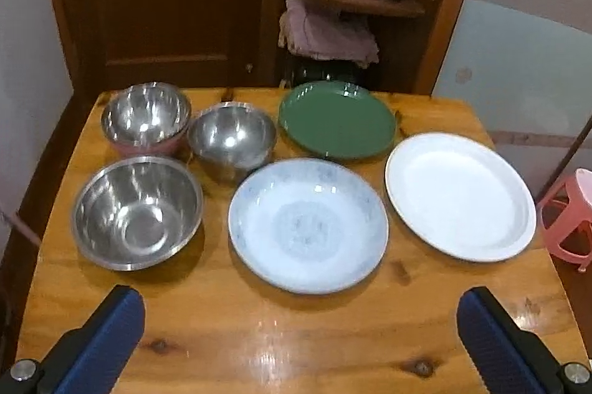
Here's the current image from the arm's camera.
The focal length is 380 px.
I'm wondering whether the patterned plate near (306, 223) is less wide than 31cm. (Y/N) Y
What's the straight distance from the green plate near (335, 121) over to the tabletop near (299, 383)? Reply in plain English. Best guess: 38.5cm.
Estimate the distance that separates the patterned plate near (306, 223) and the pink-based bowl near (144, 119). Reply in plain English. About 25.9cm, straight-line.
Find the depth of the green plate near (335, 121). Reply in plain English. Maybe 58.5cm.
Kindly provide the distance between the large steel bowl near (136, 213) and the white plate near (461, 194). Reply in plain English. I'd say 43.7cm.
